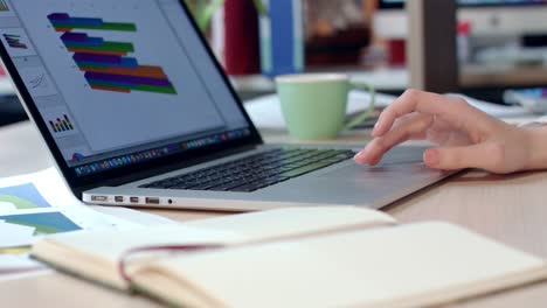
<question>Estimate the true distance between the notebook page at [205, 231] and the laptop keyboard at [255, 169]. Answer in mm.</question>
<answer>~283 mm.</answer>
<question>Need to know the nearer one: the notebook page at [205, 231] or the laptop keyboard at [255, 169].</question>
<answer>The notebook page.</answer>
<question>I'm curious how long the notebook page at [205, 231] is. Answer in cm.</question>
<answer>~22.4 cm.</answer>
